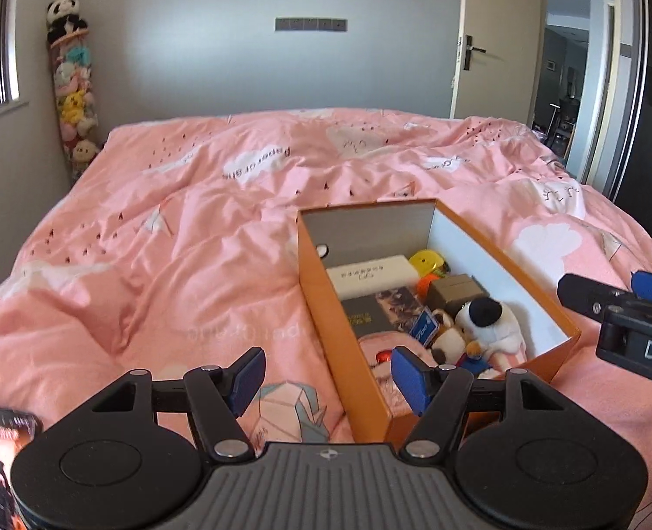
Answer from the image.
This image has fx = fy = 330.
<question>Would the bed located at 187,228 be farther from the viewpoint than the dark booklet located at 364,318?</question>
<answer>yes</answer>
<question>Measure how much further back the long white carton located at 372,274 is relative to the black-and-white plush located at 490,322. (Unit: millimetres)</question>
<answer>Depth difference is 148 millimetres.</answer>
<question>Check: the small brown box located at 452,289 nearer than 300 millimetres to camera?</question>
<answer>no</answer>
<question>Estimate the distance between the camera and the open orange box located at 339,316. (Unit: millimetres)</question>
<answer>About 284 millimetres from the camera.</answer>
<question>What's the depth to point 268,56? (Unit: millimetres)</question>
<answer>Around 1655 millimetres.</answer>
